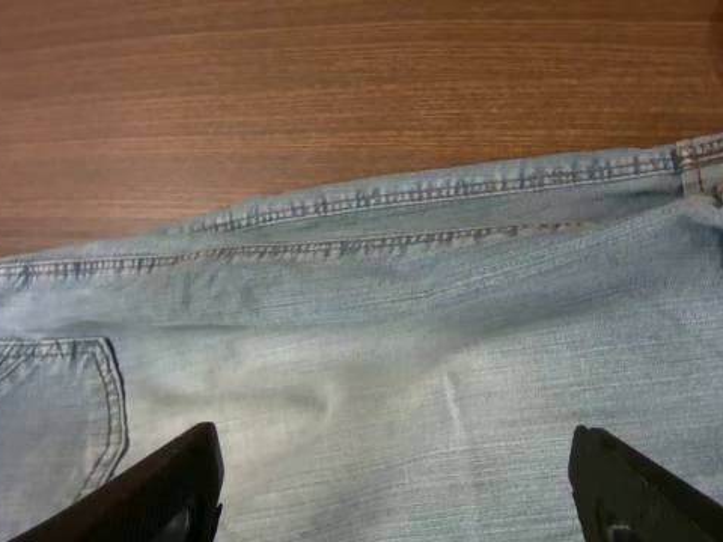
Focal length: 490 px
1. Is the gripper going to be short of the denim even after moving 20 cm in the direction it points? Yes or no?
No
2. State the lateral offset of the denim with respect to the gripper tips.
Left 0.4 cm
